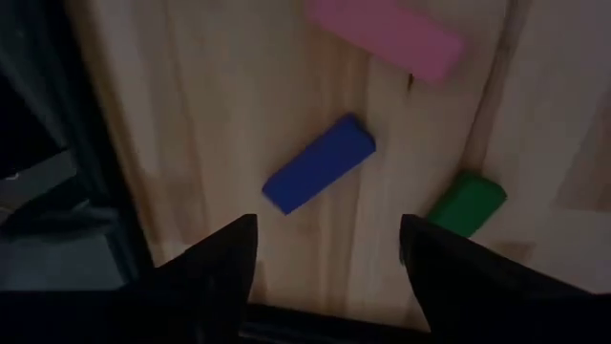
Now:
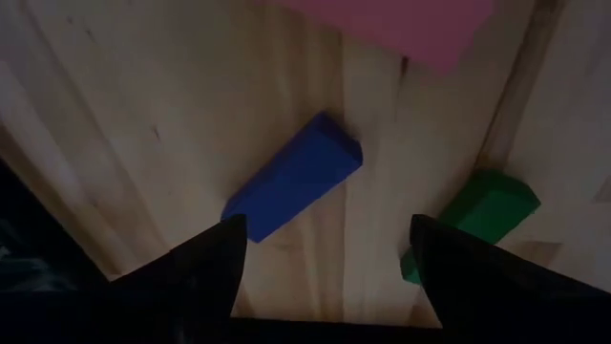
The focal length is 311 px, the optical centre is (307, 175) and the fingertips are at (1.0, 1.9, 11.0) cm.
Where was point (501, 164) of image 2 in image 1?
[479, 167]
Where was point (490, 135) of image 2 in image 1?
[470, 141]
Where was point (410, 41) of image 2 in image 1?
[414, 63]
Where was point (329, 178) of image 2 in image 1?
[348, 161]
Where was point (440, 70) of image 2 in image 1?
[433, 85]
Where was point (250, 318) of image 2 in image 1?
[262, 305]
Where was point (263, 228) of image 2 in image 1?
[291, 202]
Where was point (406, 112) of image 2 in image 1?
[410, 119]
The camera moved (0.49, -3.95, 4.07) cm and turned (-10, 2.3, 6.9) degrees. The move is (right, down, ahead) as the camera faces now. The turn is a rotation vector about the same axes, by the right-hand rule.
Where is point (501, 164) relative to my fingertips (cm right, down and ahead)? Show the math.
Match in image 1: (479, 167)
Lens distortion: small
Without the rotation = (479, 167) rotated by (10, -2.3, -6.9) degrees = (462, 93)
Parallax in y = 93 - 164 = -71 px
Pixels from centre = 93 - 175 = -82 px
Depth = (focal length × move down - pixels from centre × move ahead) / parallax = (311 × (-3.95) - (-82) × 4.07) / (-71) = (-1228.45 - (-333.74)) / (-71) = -894.71 / (-71) = 12.6 cm
Right of the camera = (x - centre x) × depth / focal length = (501 - 307) × 12.6 / 311 = 7.9 cm
Down from the camera = (y - centre y) × depth / focal length = (164 - 175) × 12.6 / 311 = -0.4 cm
From the fingertips = (right, down, depth) - fingertips = (7.9, -0.4, 12.6) - (1.0, 1.9, 11.0) = (6.9, -2.3, 1.6) cm
Between the fingers? no
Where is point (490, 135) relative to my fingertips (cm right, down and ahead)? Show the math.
Match in image 1: (470, 141)
Lens distortion: small
Without the rotation = (470, 141) rotated by (10, -2.3, -6.9) degrees = (452, 66)
Parallax in y = 66 - 135 = -69 px
Pixels from centre = 66 - 175 = -109 px
Depth = (focal length × move down - pixels from centre × move ahead) / parallax = (311 × (-3.95) - (-109) × 4.07) / (-69) = (-1228.45 - (-443.63)) / (-69) = -784.82 / (-69) = 11.4 cm
Right of the camera = (x - centre x) × depth / focal length = (490 - 307) × 11.4 / 311 = 6.7 cm
Down from the camera = (y - centre y) × depth / focal length = (135 - 175) × 11.4 / 311 = -1.5 cm
From the fingertips = (right, down, depth) - fingertips = (6.7, -1.5, 11.4) - (1.0, 1.9, 11.0) = (5.7, -3.4, 0.4) cm
Between the fingers? no
